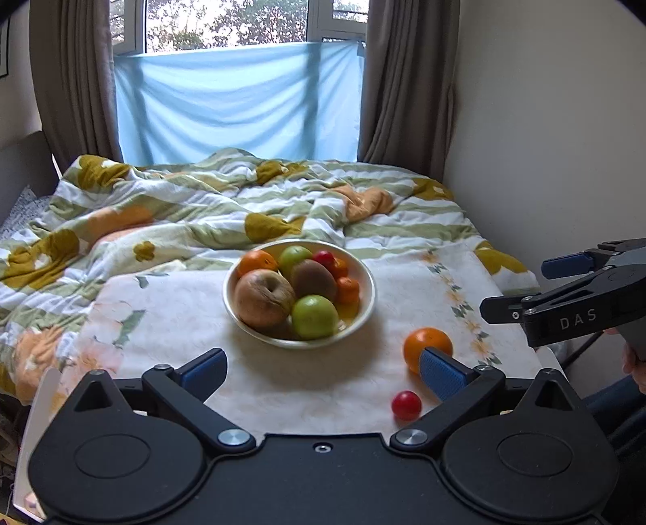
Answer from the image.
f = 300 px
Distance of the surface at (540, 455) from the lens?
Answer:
4.5 cm
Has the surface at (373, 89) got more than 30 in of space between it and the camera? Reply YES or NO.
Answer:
YES
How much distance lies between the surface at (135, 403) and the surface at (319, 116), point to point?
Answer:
158.5 cm
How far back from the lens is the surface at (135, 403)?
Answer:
8.2 cm
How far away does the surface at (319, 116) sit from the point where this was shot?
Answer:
138.8 cm
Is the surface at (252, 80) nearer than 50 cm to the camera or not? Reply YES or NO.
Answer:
NO
